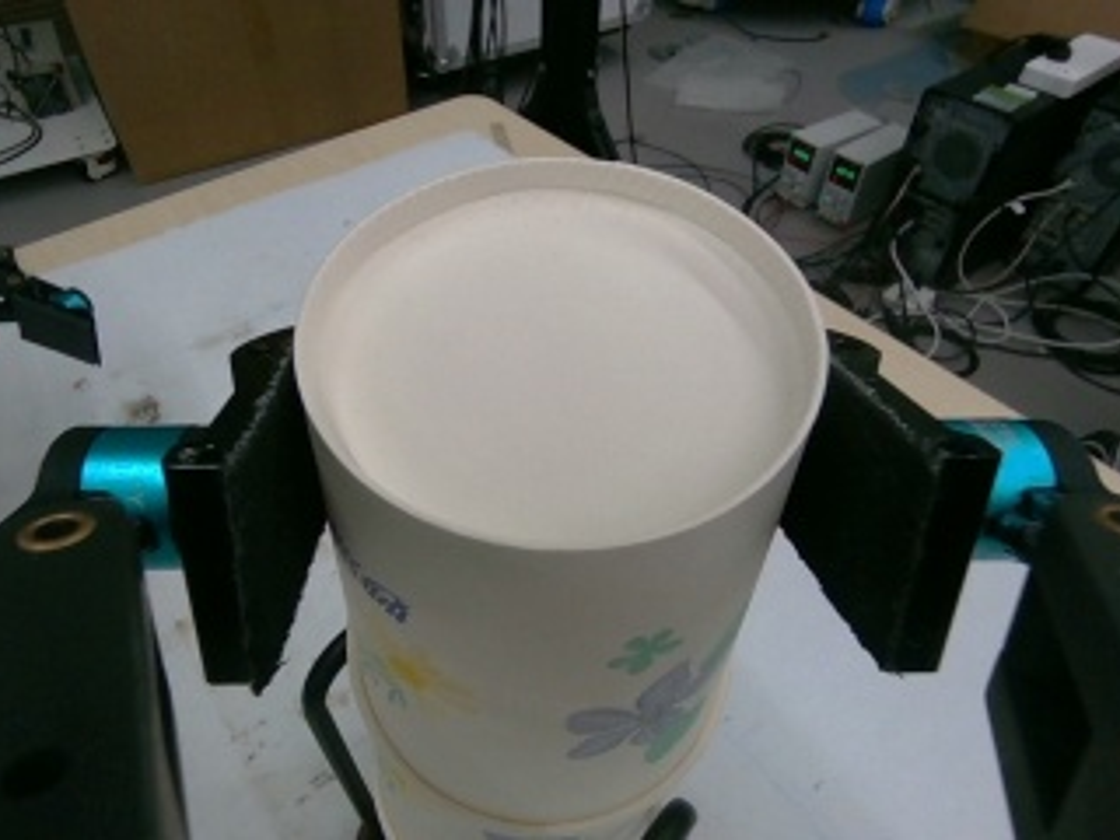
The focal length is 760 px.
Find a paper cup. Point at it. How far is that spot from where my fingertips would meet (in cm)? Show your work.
Where the fingertips would meet: pixel (545, 463), depth ≈ 11.2 cm
Paper cup: pixel (561, 344), depth ≈ 8.7 cm
Forward = object depth − fingertip depth = 8.7 − 11.2 = -2.5 cm
Right of the fingertips ≈ 0.0 cm
Down from the fingertips ≈ -1.5 cm
Distance = √(forward² + right² + down²) = √((-2.5)² + 0.0² + (-1.5)²) = 2.9 cm
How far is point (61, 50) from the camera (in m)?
2.093
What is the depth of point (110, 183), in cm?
196.7
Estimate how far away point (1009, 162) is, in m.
1.325
